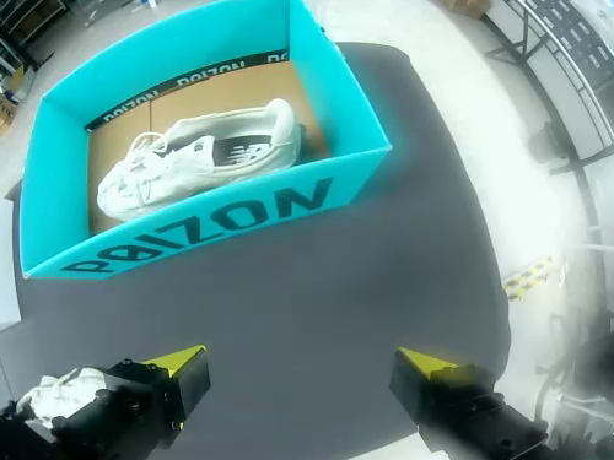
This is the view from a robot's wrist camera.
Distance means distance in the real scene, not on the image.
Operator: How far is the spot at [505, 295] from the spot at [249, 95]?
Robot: 53 centimetres
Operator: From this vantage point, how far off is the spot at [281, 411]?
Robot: 29 centimetres
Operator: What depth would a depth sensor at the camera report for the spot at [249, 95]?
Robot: 36 centimetres
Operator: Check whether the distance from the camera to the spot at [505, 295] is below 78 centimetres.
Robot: Yes
